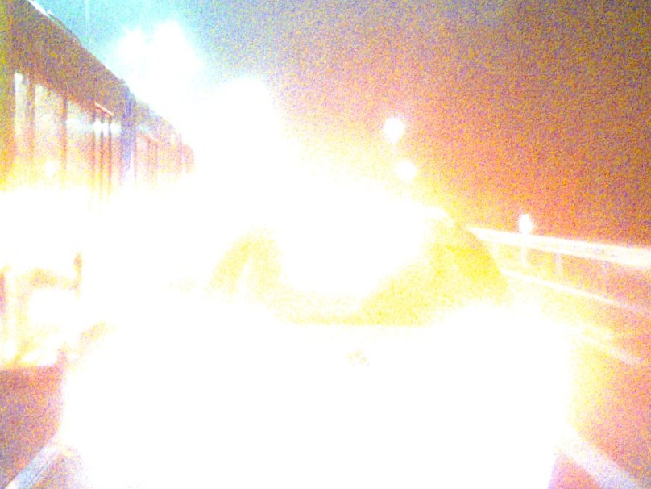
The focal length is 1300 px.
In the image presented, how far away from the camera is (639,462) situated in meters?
7.94

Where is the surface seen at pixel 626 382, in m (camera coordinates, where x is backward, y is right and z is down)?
(-11.48, 2.65, 1.15)

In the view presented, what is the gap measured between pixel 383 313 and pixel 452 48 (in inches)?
41.4

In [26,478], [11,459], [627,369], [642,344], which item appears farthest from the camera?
[642,344]

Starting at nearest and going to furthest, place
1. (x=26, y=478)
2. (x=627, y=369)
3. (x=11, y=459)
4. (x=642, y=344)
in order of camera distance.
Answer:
(x=26, y=478)
(x=11, y=459)
(x=627, y=369)
(x=642, y=344)

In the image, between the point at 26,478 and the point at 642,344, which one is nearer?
the point at 26,478

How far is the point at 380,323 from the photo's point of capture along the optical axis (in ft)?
16.9

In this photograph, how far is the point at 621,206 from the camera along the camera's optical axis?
121 feet

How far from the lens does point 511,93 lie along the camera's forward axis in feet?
185

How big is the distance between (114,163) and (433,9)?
29.5ft

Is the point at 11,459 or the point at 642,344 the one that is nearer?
the point at 11,459

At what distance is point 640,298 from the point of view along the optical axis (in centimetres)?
2057

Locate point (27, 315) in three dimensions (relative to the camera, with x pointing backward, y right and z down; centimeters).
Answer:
(-878, -201, 45)

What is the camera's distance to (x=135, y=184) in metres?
15.9

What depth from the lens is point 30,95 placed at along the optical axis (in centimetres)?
856

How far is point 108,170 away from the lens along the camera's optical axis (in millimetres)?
12846

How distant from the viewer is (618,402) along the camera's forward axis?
1033 cm

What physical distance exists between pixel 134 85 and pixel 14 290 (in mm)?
8142

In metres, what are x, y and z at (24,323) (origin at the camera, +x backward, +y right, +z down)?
(-8.77, -2.03, 0.51)

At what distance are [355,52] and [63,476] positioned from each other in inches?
129

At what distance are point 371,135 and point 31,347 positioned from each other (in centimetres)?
459

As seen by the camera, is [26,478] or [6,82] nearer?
[26,478]

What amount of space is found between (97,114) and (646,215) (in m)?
26.9
